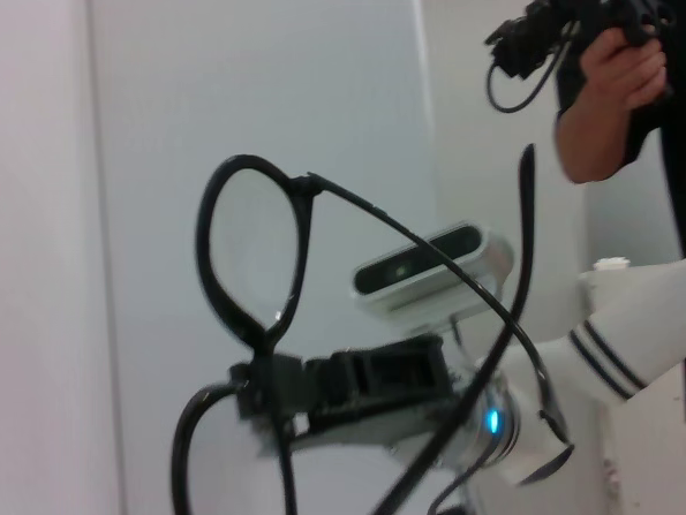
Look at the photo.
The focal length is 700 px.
The camera depth at the spot at pixel (675, 391) is 6 feet.
The nearer to the camera, of the spot at pixel (5, 97) and the spot at pixel (461, 195), is the spot at pixel (5, 97).
The spot at pixel (600, 220) has a depth from the camera of 8 feet.
